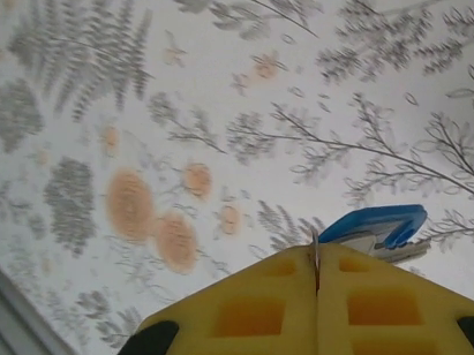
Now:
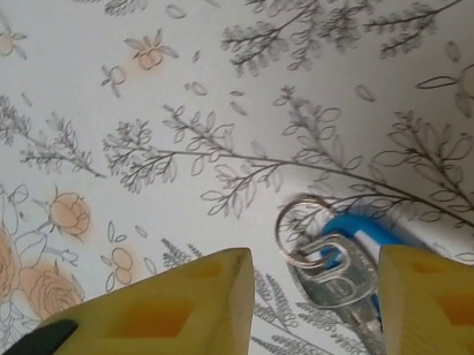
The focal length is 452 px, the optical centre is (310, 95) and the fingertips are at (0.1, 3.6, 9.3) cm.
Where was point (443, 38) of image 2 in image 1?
[466, 63]
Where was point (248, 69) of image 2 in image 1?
[333, 80]
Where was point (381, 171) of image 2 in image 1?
[419, 155]
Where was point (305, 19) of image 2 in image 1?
[374, 46]
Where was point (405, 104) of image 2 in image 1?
[438, 107]
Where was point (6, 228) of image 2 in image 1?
[150, 188]
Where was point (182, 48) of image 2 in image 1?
[290, 64]
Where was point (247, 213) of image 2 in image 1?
[322, 183]
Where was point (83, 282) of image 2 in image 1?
[199, 232]
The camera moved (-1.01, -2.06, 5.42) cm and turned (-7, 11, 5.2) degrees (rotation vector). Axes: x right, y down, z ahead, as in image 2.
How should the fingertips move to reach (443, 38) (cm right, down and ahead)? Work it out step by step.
Same point in image 1: (466, 63)
Lens distortion: small
Corrected for the turn = (466, 63) rotated by (7, -11, -5.2) degrees = (370, 0)
Shift in x = 370 - 443 = -73 px
Pixels from centre = 370 - 310 = 60 px
Depth = (focal length * move right - pixels from centre * move ahead) / shift = (452 * (-1.01) - 60 * 5.42) / (-73) = (-456.52 - 325.2) / (-73) = -781.72 / (-73) = 10.7 cm
Right of the camera = (x - centre x) * depth / focal length = (443 - 310) * 10.7 / 452 = 3.1 cm
Down from the camera = (y - centre y) * depth / focal length = (38 - 95) * 10.7 / 452 = -1.3 cm
From the fingertips = (right, down, depth) - fingertips = (3.1, -1.3, 10.7) - (0.1, 3.6, 9.3) = (3.0, -4.9, 1.4) cm
Would the fingertips close on that exact spot? no
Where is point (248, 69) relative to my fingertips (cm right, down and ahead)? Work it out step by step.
Same point in image 1: (333, 80)
Lens distortion: small
Corrected for the turn = (333, 80) rotated by (7, -11, -5.2) degrees = (241, 26)
Shift in y = 26 - 69 = -43 px
Pixels from centre = 26 - 95 = -69 px
Depth = (focal length * move down - pixels from centre * move ahead) / shift = (452 * (-2.06) - (-69) * 5.42) / (-43) = (-931.12 - (-373.98)) / (-43) = -557.14 / (-43) = 13.0 cm
Right of the camera = (x - centre x) * depth / focal length = (248 - 310) * 13.0 / 452 = -1.8 cm
Down from the camera = (y - centre y) * depth / focal length = (69 - 95) * 13.0 / 452 = -0.7 cm
From the fingertips = (right, down, depth) - fingertips = (-1.8, -0.7, 13.0) - (0.1, 3.6, 9.3) = (-1.9, -4.3, 3.7) cm
Would the fingertips close on that exact spot? no
